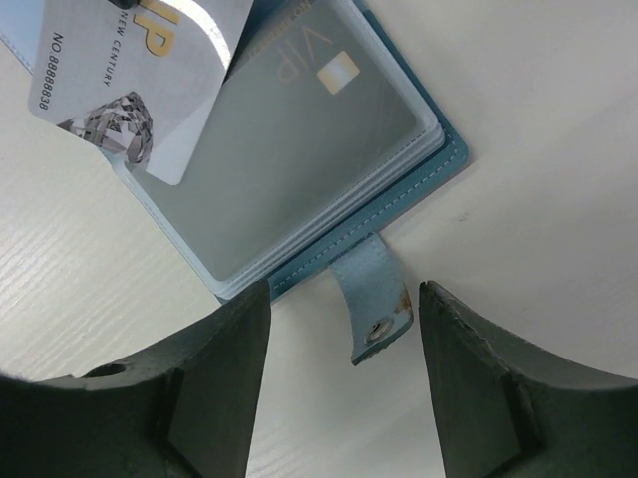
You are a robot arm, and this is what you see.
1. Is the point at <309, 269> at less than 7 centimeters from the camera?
No
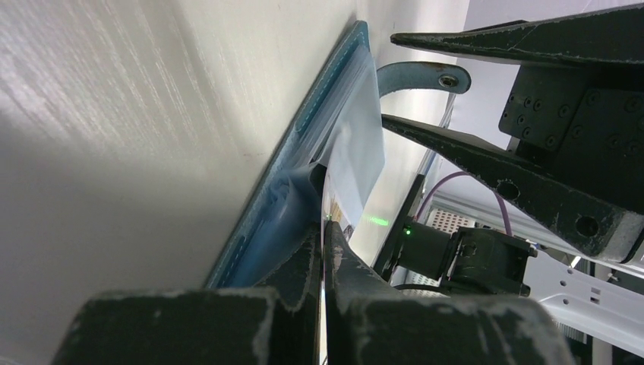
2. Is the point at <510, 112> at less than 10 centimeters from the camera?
No
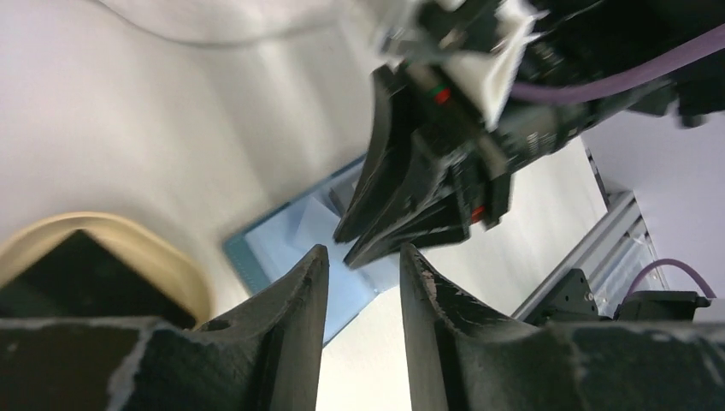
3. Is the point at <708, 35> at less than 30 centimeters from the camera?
Yes
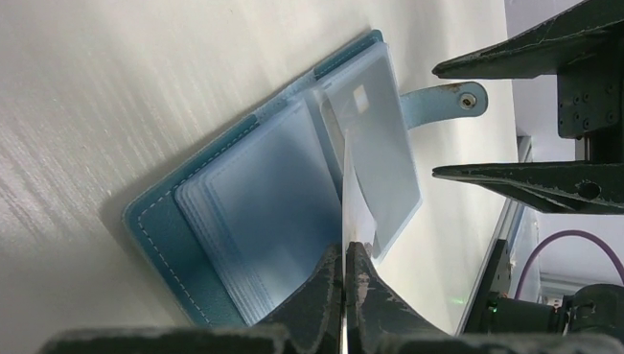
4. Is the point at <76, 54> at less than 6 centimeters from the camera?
No
